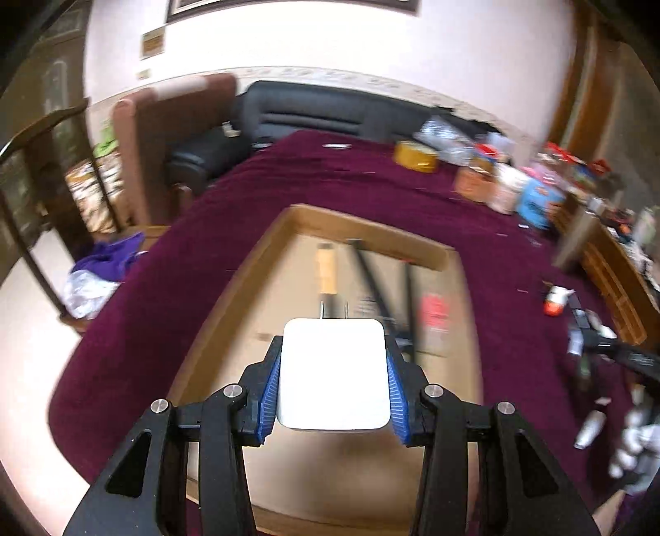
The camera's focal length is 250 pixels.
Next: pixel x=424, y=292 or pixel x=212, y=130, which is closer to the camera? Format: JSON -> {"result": "pixel x=424, y=292"}
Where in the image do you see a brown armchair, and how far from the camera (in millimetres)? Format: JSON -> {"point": [165, 135], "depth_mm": 905}
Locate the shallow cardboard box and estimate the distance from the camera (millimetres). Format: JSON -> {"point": [371, 231], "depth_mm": 265}
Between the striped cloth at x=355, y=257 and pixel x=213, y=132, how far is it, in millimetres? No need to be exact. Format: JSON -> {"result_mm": null}
